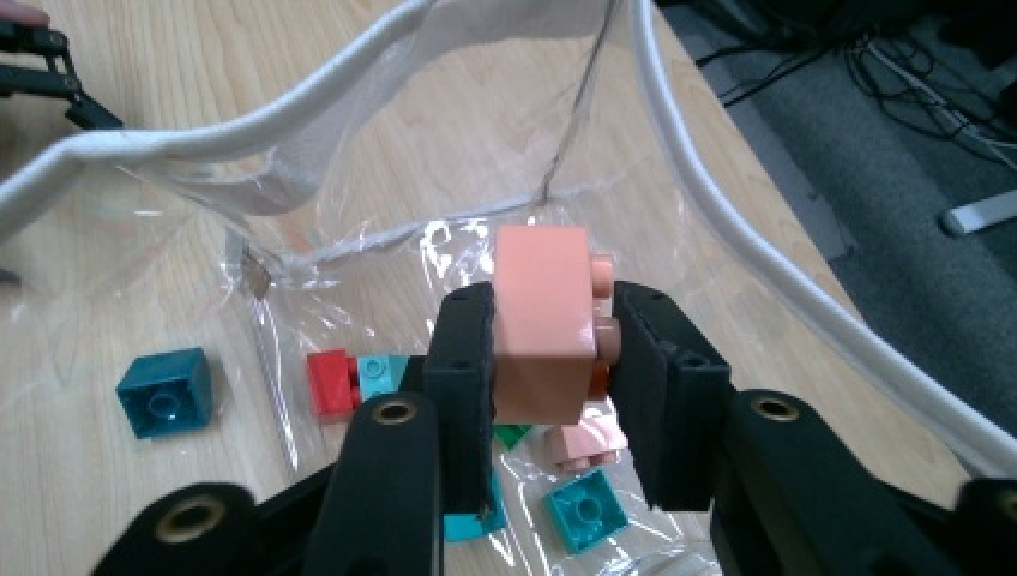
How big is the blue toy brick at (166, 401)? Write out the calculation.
Real size ≈ 3.8 cm
Edge pixels: (157, 356), (172, 431)
Size in the image = √((172 - 157)² + (431 - 356)²) = 76 px
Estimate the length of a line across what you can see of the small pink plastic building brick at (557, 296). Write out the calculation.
Real size ≈ 4.2 cm
Edge pixels: (557, 226), (557, 423)
Size in the image = 423 - 226 = 197 px
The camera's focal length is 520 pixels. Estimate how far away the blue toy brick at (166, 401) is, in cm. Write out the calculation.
Distance from the camera = focal length · real size / size in the image = 520 · 3.8 / 76 = 26.0 cm
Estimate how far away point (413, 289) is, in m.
0.318
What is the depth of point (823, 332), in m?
0.118
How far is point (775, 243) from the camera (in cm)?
38.2
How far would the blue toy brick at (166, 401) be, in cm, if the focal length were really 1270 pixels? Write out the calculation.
Distance from the camera = focal length · real size / size in the image = 1270 · 3.8 / 76 = 63.5 cm
